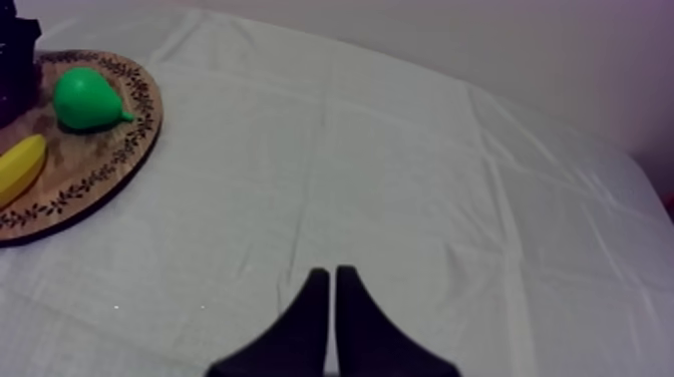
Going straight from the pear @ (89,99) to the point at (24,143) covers 81 mm.
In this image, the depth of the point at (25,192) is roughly 271 mm.
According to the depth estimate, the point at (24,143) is 271 mm from the camera.
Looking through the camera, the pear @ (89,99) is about 319 mm away.
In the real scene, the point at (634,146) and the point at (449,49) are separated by 454 mm, point to point.
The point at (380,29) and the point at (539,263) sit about 424 mm from each other.
